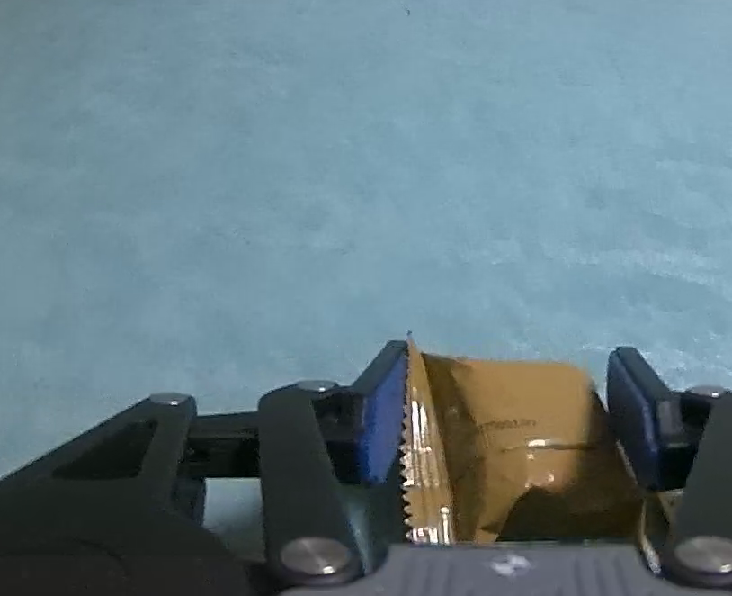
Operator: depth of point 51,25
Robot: 34.5 centimeters
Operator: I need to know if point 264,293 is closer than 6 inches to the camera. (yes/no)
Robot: no
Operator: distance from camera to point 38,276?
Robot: 21.0 centimeters
